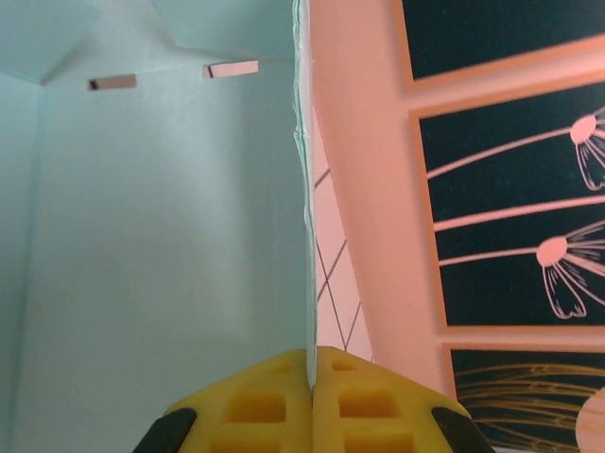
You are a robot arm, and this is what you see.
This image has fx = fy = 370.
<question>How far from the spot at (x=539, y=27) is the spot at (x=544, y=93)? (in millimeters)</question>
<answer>Around 66 millimeters, point to point.</answer>
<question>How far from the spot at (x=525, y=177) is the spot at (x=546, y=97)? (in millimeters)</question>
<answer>Around 90 millimeters, point to point.</answer>
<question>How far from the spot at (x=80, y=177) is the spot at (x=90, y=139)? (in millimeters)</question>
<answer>Around 14 millimeters, point to point.</answer>
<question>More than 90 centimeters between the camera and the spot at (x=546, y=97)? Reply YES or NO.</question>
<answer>NO</answer>
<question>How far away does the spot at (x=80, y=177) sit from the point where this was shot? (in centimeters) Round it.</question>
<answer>Roughly 13 centimeters from the viewpoint.</answer>
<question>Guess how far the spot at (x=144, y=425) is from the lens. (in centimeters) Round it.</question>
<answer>12 centimeters or so.</answer>
